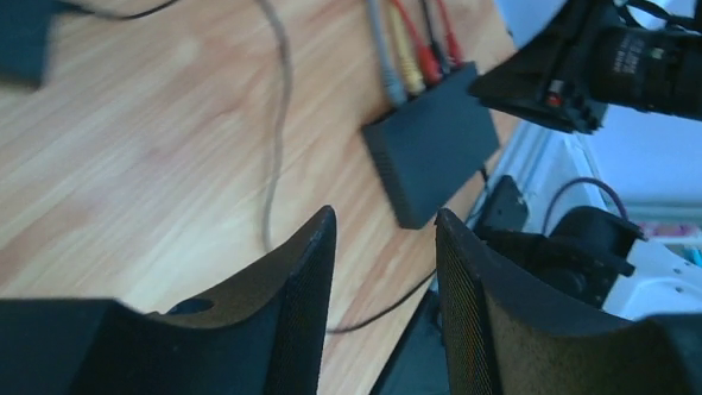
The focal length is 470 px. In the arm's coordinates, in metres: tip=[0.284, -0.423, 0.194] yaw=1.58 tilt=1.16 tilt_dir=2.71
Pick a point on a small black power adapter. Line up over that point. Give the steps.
Small black power adapter: at (24, 12)
Where the gripper would land: (174, 215)
Offset right in the image ≈ -0.084 m
Offset up in the image ≈ 0.089 m
Image right, in the arm's axes = (cos(yaw), sin(yaw)) = (cos(1.58), sin(1.58)) = (-0.009, 1.000)
Image up, in the arm's axes = (-sin(yaw), cos(yaw)) = (-1.000, -0.009)
Move = offset right × image right + offset up × image up = -0.084 × (-0.009, 1.000) + 0.089 × (-1.000, -0.009) = (-0.088, -0.085) m
New position = tip + move = (0.284, -0.423) + (-0.088, -0.085) = (0.196, -0.508) m
Length of the move = √((-0.088)² + (-0.085)²) = 0.122 m
Already lined up (within 0.02 m)? 0.122 ≥ 0.02, so no
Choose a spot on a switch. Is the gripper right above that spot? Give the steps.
Switch: at (430, 155)
Where the gripper would land: (174, 215)
Offset right in the image ≈ 0.213 m
Offset up in the image ≈ 0.055 m
Image right, in the arm's axes = (cos(yaw), sin(yaw)) = (cos(1.58), sin(1.58)) = (-0.009, 1.000)
Image up, in the arm's axes = (-sin(yaw), cos(yaw)) = (-1.000, -0.009)
Move = offset right × image right + offset up × image up = 0.213 × (-0.009, 1.000) + 0.055 × (-1.000, -0.009) = (-0.057, 0.213) m
New position = tip + move = (0.284, -0.423) + (-0.057, 0.213) = (0.227, -0.210) m
Length of the move = √((-0.057)² + 0.213²) = 0.220 m
Lined up (within 0.02 m)? 0.220 ≥ 0.02, so no
